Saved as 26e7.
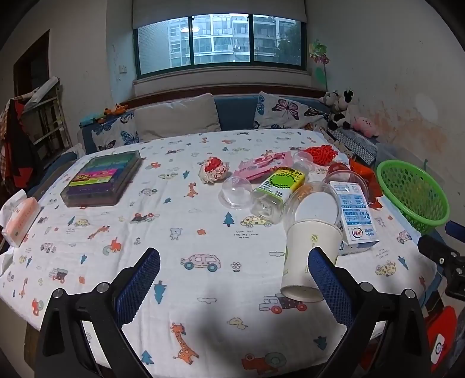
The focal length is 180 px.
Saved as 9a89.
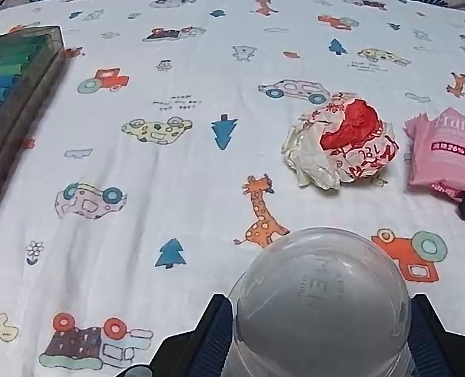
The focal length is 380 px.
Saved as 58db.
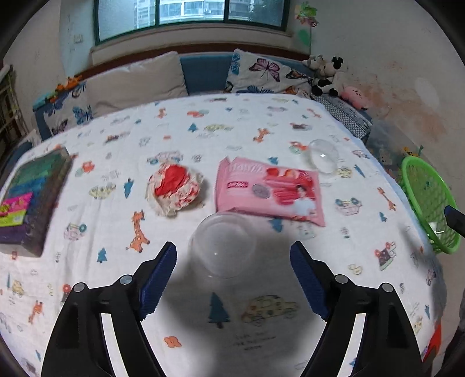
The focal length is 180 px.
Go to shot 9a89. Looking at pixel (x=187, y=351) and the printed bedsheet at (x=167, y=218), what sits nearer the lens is pixel (x=187, y=351).
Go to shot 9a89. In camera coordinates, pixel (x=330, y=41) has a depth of 0.34 m.
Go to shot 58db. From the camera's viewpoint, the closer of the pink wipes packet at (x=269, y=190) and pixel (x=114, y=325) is pixel (x=114, y=325).
